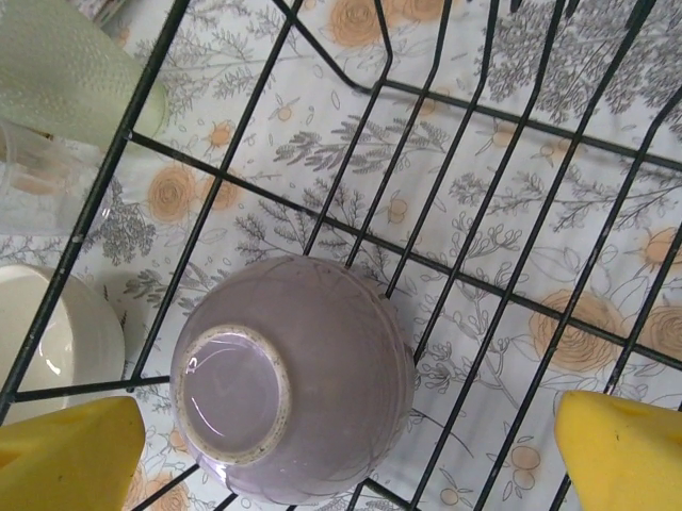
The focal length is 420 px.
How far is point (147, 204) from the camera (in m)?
0.295
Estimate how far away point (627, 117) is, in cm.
20.3
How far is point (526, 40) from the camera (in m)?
0.223
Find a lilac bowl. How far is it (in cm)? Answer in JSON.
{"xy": [292, 372], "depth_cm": 14.8}
